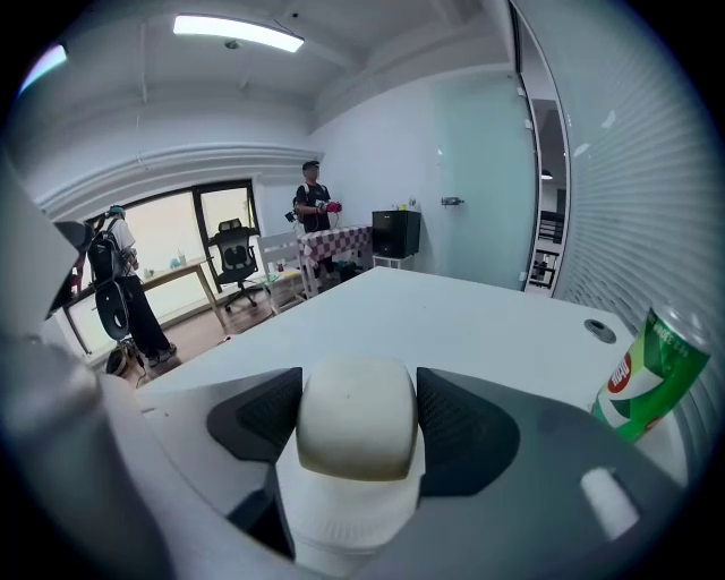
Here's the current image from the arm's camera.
Question: 120 centimetres — is the spot at pixel (333, 167) closer than that to the camera?
Answer: no

Question: Which one is farther, camera-wise: the spot at pixel (289, 229) or the spot at pixel (348, 295)? Tell me briefly.
Answer: The spot at pixel (289, 229) is further away.

Question: In this photo, does the spot at pixel (410, 342) lie less than 50 centimetres from the point the shot was taken from?
Answer: yes

